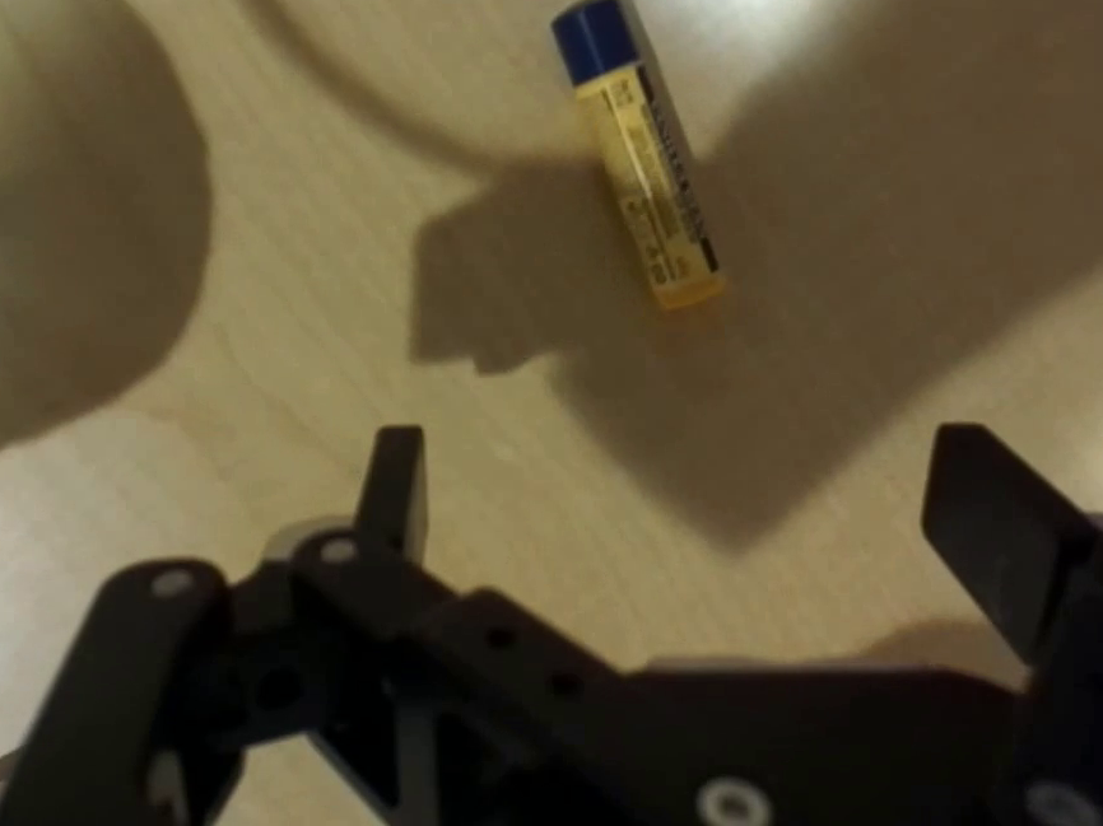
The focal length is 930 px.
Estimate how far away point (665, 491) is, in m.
0.224
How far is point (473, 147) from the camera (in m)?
0.204
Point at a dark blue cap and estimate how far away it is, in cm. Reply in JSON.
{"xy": [590, 26], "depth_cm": 19.1}
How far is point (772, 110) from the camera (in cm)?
21.9
